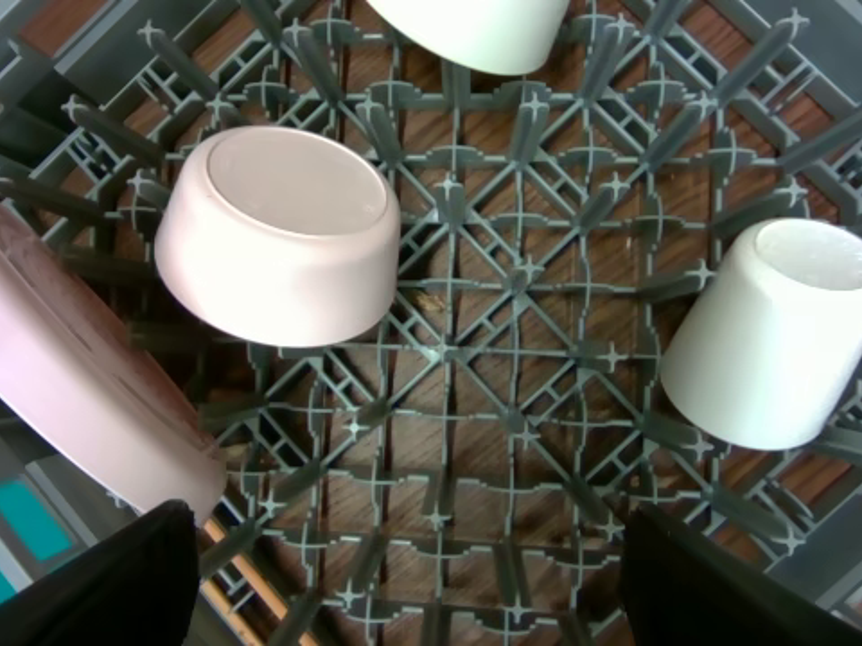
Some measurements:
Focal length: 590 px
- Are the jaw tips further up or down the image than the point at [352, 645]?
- Up.
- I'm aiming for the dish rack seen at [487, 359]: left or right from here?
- Right.
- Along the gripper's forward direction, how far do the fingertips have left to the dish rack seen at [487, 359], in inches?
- Around 9.0 in.
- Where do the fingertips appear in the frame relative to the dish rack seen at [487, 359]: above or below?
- Below.
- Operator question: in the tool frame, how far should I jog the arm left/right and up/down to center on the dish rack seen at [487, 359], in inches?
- Right by 1.8 in, down by 3.6 in.
